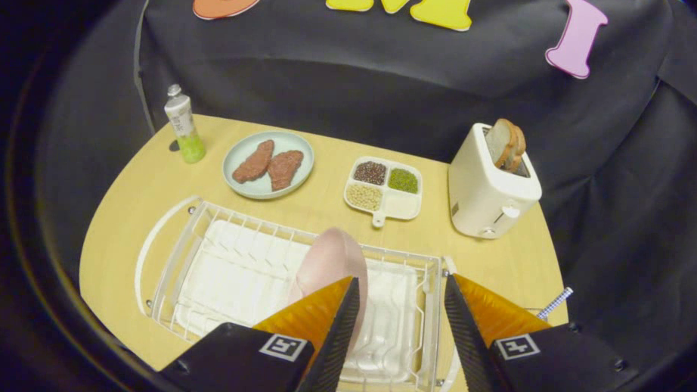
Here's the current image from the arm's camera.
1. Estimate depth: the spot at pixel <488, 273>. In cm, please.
38.5 cm
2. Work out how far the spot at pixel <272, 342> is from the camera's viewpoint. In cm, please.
7.2 cm
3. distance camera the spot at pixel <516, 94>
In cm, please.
46.3 cm
